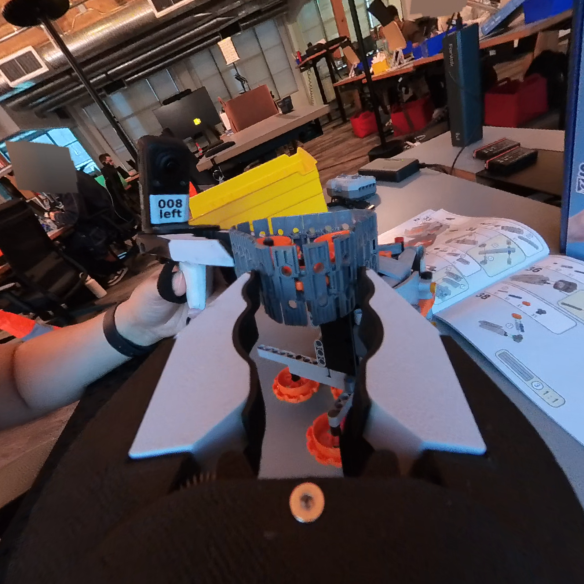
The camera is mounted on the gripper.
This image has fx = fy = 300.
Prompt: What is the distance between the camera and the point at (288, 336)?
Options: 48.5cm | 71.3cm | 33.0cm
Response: 33.0cm

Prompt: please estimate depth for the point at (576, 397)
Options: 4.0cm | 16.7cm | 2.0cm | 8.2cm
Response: 16.7cm

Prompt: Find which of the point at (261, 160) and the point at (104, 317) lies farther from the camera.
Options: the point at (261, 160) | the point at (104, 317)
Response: the point at (261, 160)

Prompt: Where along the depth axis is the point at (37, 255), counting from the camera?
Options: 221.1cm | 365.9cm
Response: 221.1cm

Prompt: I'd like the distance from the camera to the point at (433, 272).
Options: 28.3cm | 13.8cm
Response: 28.3cm

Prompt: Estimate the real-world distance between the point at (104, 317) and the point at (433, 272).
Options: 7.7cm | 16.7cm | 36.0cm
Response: 36.0cm

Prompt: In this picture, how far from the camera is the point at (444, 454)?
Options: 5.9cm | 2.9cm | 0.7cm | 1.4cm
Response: 5.9cm

